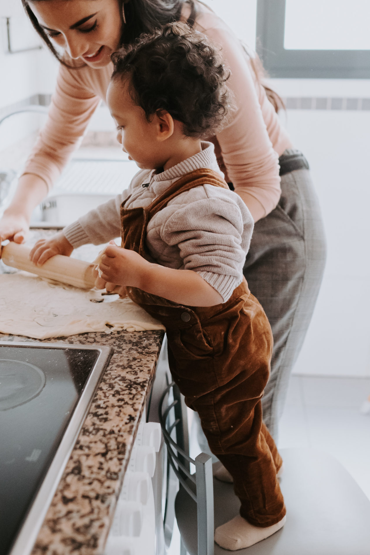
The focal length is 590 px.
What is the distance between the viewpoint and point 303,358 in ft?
8.58

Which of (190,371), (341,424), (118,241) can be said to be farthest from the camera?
(341,424)

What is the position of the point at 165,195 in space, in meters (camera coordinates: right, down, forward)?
(-0.03, -0.13, 0.91)

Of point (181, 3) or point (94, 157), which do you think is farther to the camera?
point (94, 157)

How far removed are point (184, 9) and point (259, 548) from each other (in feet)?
3.25

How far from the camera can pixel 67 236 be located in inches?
44.8

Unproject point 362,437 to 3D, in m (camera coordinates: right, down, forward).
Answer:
(0.67, 0.61, 2.23)

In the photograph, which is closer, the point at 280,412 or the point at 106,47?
the point at 106,47

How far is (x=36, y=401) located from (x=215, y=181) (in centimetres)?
42

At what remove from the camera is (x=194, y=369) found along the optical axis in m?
0.96

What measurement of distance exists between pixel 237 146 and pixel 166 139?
0.25 meters

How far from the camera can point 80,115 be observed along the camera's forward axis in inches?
53.9

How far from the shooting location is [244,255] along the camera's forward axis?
88cm

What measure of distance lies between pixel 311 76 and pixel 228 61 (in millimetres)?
1409

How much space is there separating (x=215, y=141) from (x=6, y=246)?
18.5 inches

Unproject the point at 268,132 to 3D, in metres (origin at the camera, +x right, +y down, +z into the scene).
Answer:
(0.19, -0.33, 1.33)

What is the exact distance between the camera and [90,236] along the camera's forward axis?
1.13 meters

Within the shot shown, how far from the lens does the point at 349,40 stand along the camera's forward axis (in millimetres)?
2271

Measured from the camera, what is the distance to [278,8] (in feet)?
7.47

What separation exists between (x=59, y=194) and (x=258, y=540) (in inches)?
48.9

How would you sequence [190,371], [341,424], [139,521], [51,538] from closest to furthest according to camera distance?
[51,538], [139,521], [190,371], [341,424]

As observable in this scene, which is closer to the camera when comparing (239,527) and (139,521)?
(139,521)

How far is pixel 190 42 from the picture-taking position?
0.88m
